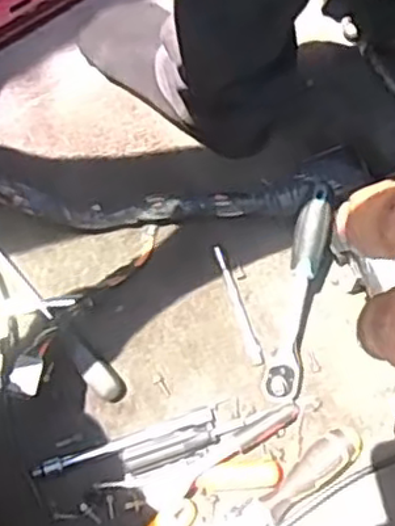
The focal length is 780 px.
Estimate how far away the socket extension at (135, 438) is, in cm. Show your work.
Edge pixels: (32, 470), (215, 413)
Physical span across the line of sight ~ 17.4 cm
Span in pixels = sqrt((215 - 32)**2 + (470 - 413)**2) = 192 px
Depth = focal length * physical span / span in pixels = 780 * 17.4 / 192 = 70.7 cm
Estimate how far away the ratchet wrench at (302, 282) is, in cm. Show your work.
Edge pixels: (323, 188), (279, 401)
Physical span across the line of sight ~ 20.1 cm
Span in pixels = sqrt((323 - 279)**2 + (401 - 188)**2) = 217 px
Depth = focal length * physical span / span in pixels = 780 * 20.1 / 217 = 72.2 cm
